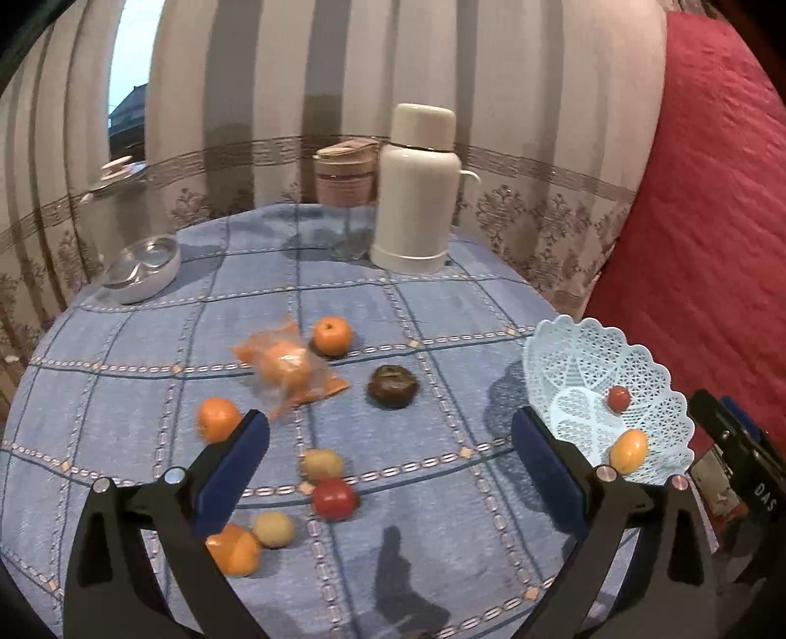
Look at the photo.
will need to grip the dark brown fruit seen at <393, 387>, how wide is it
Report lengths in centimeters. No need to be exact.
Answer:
4 centimeters.
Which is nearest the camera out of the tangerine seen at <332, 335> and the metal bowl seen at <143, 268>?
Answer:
The tangerine.
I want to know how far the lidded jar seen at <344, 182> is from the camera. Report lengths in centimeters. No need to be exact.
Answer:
37 centimeters.
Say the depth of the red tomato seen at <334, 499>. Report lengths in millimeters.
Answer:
167 millimeters.
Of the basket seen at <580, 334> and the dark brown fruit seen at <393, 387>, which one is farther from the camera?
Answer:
The basket.
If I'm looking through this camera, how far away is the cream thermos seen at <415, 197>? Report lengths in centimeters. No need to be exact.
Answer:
38 centimeters.
